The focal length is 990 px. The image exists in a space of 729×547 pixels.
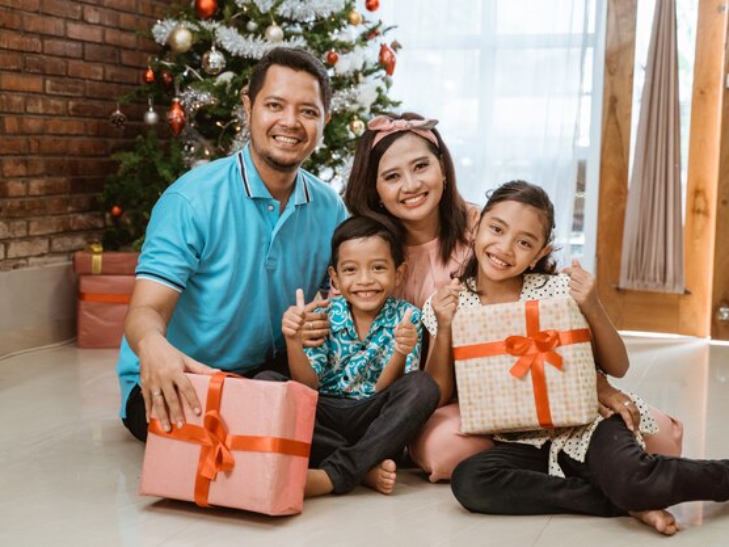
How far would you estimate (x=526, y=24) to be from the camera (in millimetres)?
4713

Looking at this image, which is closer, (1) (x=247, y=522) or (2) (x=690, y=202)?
(1) (x=247, y=522)

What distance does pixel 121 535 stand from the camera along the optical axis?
1.98 meters

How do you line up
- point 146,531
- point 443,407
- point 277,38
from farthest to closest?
1. point 277,38
2. point 443,407
3. point 146,531

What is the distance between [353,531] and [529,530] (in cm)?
36

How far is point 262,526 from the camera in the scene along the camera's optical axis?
6.66 feet

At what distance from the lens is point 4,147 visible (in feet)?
12.5

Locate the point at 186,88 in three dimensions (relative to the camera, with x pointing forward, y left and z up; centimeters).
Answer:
(415, 75, 78)

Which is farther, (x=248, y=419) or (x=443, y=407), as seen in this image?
(x=443, y=407)

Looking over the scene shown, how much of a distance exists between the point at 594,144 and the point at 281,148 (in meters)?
2.55

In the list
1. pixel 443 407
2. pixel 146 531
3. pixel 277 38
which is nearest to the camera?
pixel 146 531

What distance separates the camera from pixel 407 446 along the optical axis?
8.19ft

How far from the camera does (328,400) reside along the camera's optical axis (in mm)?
2365

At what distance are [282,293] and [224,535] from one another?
773mm

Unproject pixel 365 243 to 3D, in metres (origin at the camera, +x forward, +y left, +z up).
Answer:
(2.42, 0.00, 0.07)

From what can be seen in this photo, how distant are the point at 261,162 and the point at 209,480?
2.85ft

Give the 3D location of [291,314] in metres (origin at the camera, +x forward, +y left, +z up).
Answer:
(2.23, 0.16, -0.09)

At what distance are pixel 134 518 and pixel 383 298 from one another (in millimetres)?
775

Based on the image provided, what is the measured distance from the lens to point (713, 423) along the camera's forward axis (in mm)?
2954

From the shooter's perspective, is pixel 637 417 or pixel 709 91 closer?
pixel 637 417

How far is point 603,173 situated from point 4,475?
317 centimetres

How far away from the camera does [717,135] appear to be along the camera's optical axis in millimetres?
4515

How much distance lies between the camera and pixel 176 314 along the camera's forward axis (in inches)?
99.7
